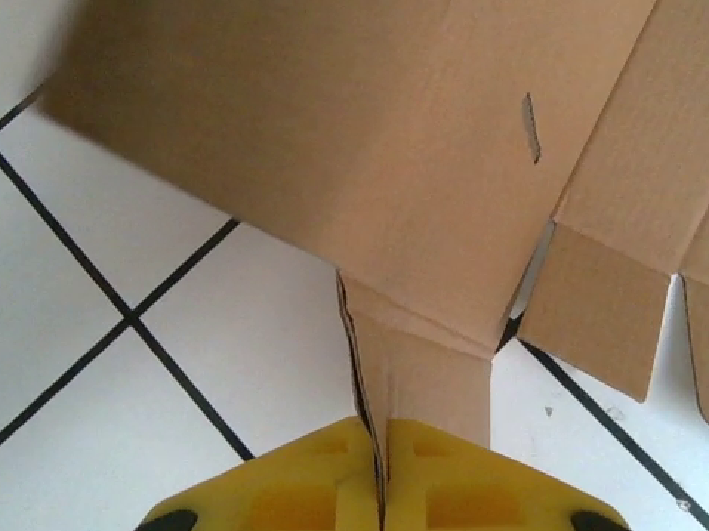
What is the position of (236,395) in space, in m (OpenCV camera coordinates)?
(-0.043, 0.047, 0.214)

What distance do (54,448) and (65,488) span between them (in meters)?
0.015

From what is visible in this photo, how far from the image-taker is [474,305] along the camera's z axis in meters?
0.193

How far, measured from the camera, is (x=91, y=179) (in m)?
0.232

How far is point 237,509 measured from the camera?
67 millimetres

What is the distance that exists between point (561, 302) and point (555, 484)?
133 millimetres

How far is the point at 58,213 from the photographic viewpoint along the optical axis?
231 mm

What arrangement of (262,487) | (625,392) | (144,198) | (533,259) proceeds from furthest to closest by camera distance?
(144,198) → (533,259) → (625,392) → (262,487)

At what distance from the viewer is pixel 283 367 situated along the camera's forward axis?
21.4 centimetres

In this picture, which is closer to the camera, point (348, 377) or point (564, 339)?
point (564, 339)

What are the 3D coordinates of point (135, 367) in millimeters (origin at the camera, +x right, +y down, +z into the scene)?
(-81, 38, 219)

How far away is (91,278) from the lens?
226 millimetres

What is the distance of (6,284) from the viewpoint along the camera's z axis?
0.751ft

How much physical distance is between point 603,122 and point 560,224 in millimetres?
40

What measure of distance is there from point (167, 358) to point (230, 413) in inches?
1.22

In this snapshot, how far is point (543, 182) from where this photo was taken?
0.640 ft

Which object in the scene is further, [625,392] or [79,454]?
[79,454]

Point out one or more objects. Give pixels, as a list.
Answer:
- raised panel (339,86)
